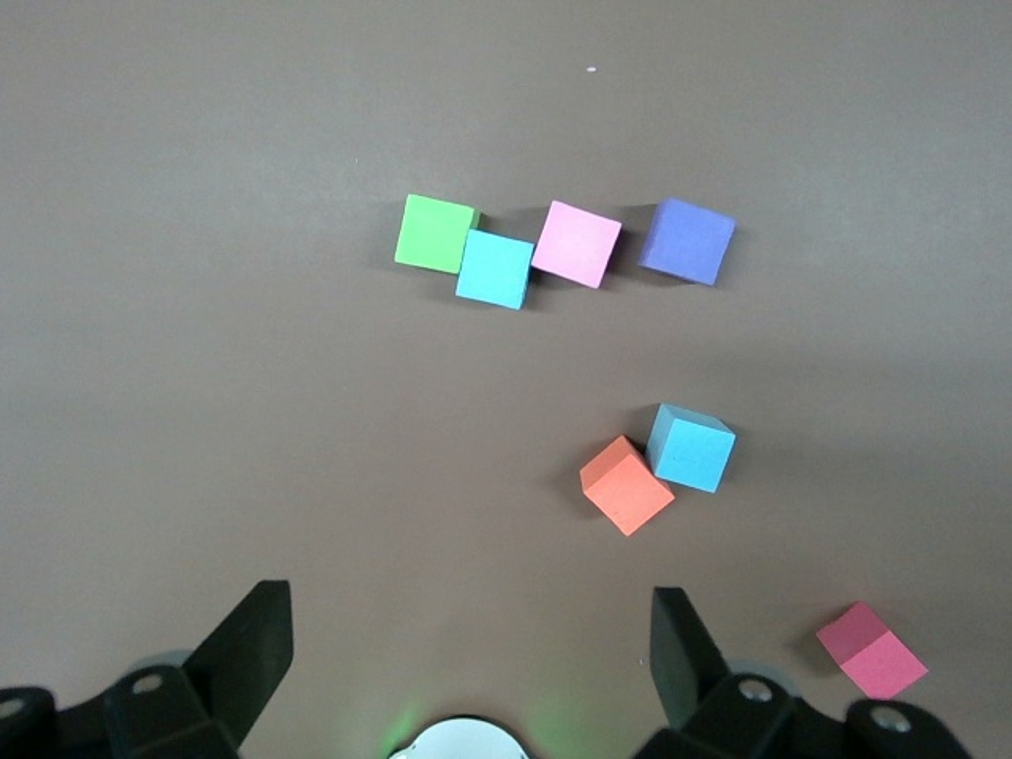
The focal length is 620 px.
Which word wrongly describes where the light blue block located at (x=690, y=443) is relative to the light blue cube located at (x=494, y=277), left or right?
left
After the light blue block located at (x=690, y=443) and the light blue cube located at (x=494, y=277) trade places, the light blue cube located at (x=494, y=277) ends up on which side of where it started in the image, left or right?
right
